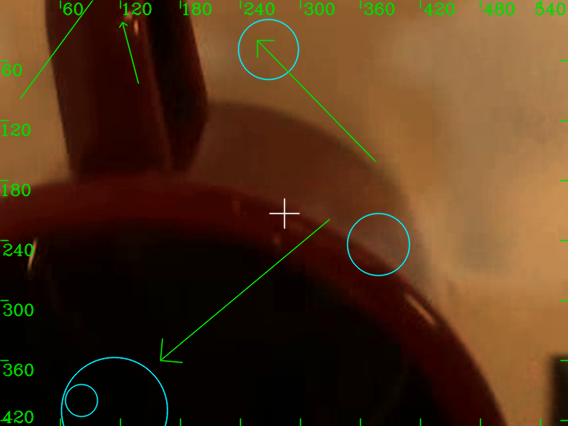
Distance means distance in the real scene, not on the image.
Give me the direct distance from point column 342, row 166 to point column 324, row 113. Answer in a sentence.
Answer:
Measured point to point, point column 342, row 166 and point column 324, row 113 are 1.4 cm apart.
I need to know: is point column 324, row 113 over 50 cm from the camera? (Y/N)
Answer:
N.
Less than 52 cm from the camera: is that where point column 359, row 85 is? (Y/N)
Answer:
Y.
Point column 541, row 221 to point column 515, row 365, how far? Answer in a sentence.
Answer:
The vector from point column 541, row 221 to point column 515, row 365 has a length of 3.0 cm.
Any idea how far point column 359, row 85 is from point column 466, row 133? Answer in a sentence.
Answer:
Measured in 3D, the distance from point column 359, row 85 to point column 466, row 133 is 2.2 cm.
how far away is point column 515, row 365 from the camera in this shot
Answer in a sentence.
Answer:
The distance between the lens and point column 515, row 365 is 24.2 cm.
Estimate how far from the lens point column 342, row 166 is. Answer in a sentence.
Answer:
Along the camera's viewing axis, point column 342, row 166 is 22.2 cm out.
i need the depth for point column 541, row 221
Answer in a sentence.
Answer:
Looking through the camera, point column 541, row 221 is about 23.3 cm away.
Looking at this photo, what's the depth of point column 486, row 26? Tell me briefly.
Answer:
Point column 486, row 26 is at a depth of 22.4 cm.
